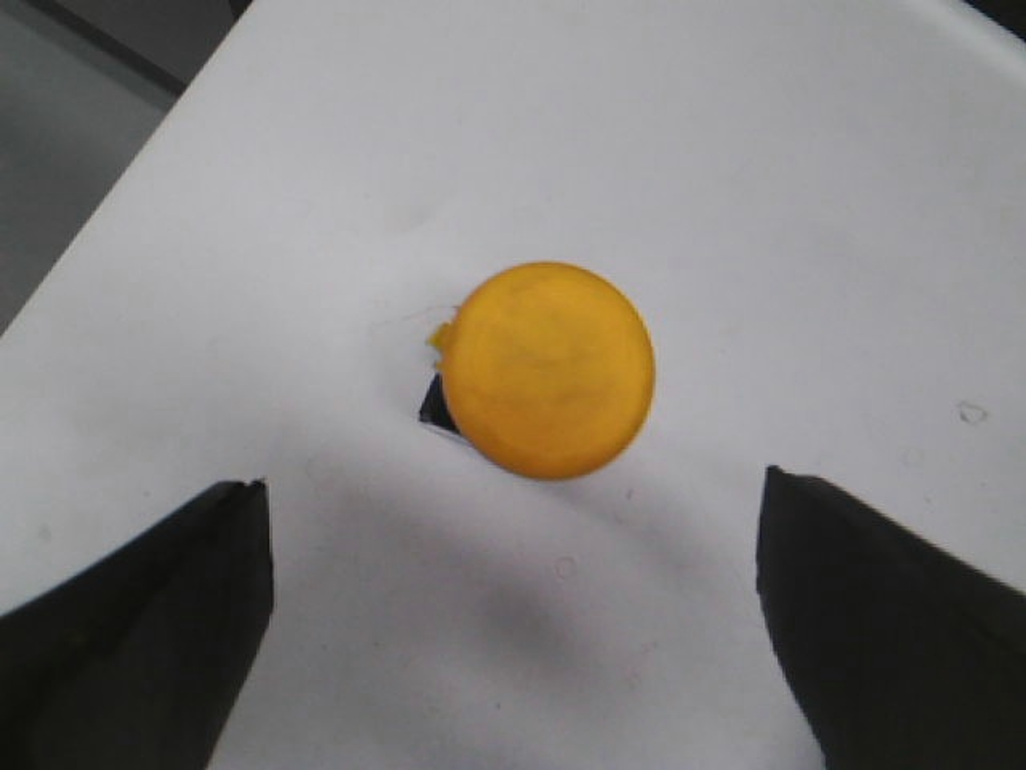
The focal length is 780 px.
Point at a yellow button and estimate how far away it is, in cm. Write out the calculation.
Pixel: (549, 368)
Endpoints: (455, 313), (640, 428)
Span in pixels = sqrt((640 - 455)^2 + (428 - 313)^2) = 218 px
True span: about 3.9 cm
Depth = focal length * true span / span in pixels = 780 * 3.9 / 218 = 14.0 cm
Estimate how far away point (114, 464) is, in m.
0.195
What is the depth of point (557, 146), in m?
0.227
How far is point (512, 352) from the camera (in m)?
0.138
